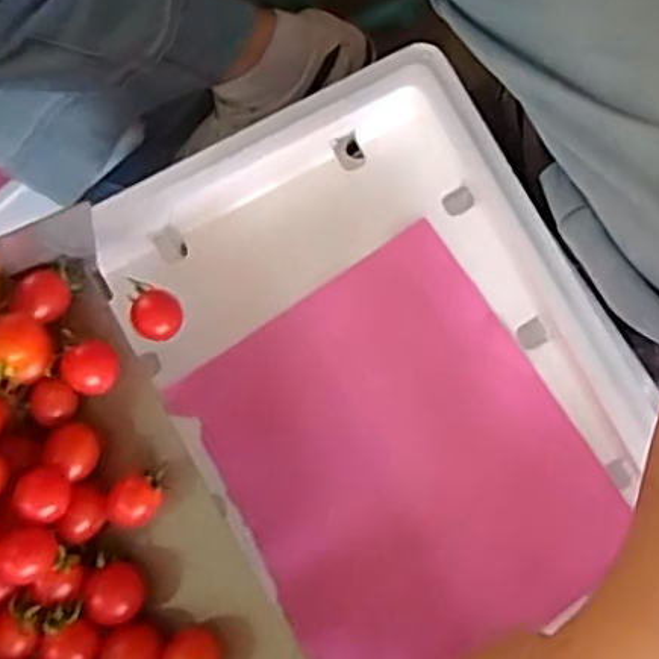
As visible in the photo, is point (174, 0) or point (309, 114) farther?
point (174, 0)

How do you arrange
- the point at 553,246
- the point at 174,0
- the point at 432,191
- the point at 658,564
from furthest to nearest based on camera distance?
the point at 174,0, the point at 432,191, the point at 553,246, the point at 658,564

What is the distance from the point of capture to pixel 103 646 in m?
0.403

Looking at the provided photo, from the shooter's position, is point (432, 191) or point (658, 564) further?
point (432, 191)

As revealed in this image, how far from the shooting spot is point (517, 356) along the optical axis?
48.8cm

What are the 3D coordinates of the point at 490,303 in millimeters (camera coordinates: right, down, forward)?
(94, -15, 495)

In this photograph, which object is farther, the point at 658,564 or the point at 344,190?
the point at 344,190

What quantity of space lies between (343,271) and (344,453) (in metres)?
0.104

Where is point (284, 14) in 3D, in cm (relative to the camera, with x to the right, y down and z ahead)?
(-3.5, -24.7, 65.6)

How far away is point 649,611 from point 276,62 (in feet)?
1.684

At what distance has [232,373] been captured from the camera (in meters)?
0.508

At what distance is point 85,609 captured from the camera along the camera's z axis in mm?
402

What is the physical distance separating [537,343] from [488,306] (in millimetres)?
35

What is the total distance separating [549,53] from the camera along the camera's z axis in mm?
402

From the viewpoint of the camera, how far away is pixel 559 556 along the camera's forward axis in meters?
0.470

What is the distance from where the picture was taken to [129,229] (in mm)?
490

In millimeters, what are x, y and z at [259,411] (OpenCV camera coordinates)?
(-38, 45, 503)

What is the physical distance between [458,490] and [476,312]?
9.9 cm

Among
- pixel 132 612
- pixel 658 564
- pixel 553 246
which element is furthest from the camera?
pixel 553 246

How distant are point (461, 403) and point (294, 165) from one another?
0.552ft

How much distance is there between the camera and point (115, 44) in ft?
1.978

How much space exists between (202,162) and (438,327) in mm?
163

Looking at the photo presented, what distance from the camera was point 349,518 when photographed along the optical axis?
0.484 metres
